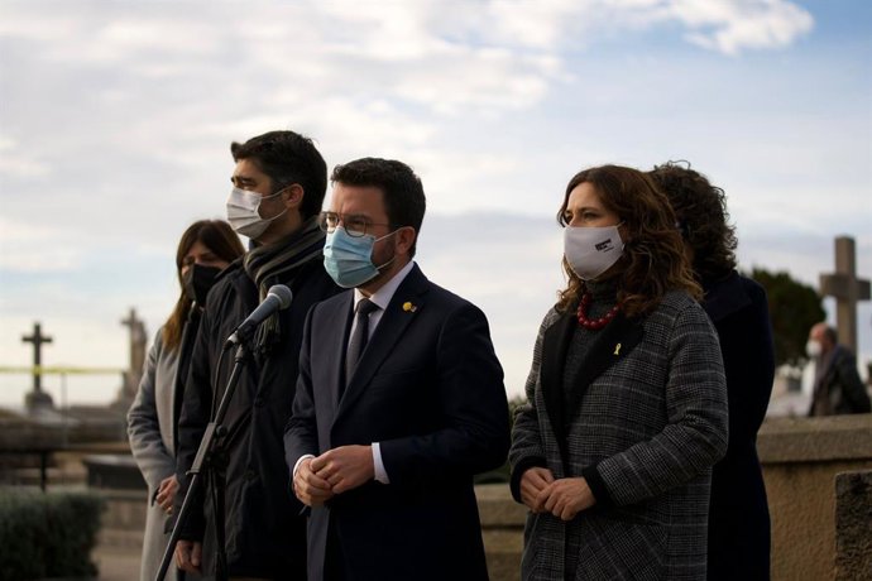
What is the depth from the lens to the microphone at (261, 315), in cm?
499.2
